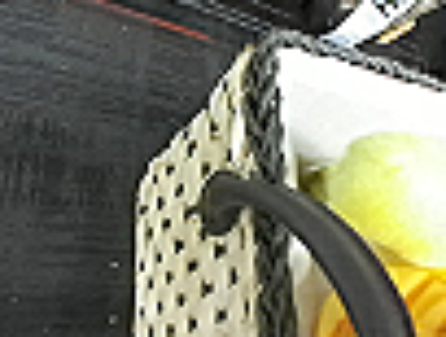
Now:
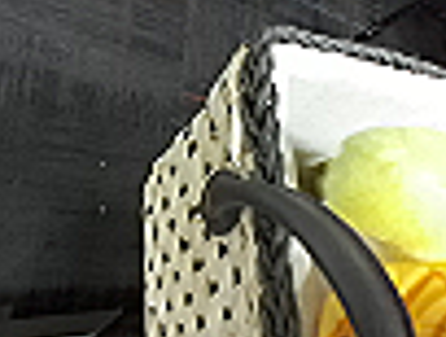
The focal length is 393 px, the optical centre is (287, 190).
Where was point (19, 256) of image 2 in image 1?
out of view
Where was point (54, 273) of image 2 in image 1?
out of view
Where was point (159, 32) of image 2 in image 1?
[176, 99]
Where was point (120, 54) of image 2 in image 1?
[133, 129]
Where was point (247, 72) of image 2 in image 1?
moved
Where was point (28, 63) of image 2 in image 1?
[27, 151]
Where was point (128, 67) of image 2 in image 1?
[143, 144]
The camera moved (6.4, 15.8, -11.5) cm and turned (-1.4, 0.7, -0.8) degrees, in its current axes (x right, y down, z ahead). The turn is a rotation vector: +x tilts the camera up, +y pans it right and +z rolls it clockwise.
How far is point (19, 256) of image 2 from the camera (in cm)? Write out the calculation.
In image 1: out of view, so can't triangulate
Depth by eye ≈ 70.0 cm
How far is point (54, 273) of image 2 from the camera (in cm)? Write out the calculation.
In image 1: out of view, so can't triangulate
Depth by eye ≈ 72.7 cm
